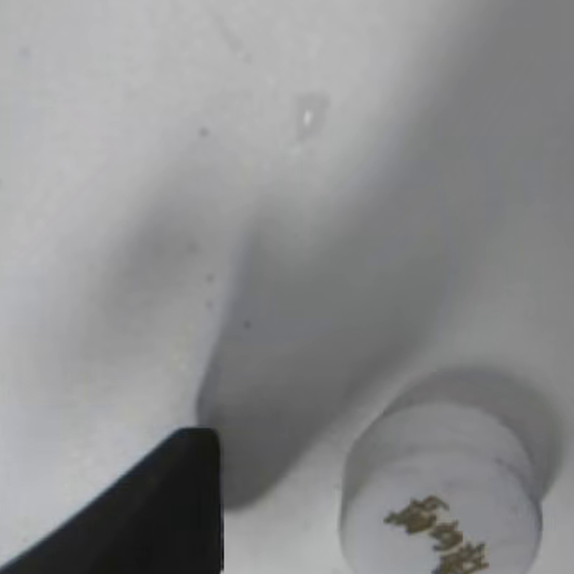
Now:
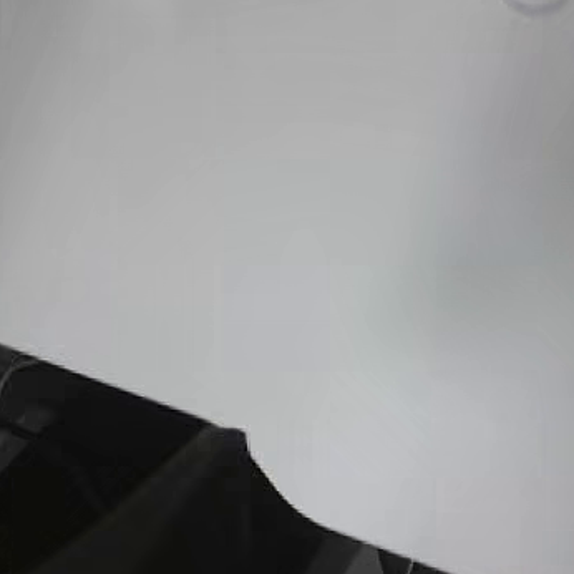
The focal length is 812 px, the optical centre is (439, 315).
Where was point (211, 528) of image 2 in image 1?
on the gripper
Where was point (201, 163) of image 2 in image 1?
out of view
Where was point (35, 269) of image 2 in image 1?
out of view
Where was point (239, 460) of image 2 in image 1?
on the gripper
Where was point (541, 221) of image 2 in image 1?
out of view
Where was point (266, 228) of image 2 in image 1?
out of view
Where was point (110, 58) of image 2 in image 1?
out of view
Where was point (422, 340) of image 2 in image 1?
out of view
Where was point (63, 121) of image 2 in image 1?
out of view
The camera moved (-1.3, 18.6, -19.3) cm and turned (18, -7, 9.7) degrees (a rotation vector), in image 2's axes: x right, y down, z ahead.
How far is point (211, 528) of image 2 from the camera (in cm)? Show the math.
In image 1: it moves with the camera, so can't triangulate
Depth ≈ 10.2 cm
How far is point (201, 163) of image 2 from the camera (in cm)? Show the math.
In image 1: out of view, so can't triangulate
Depth ≈ 31.3 cm
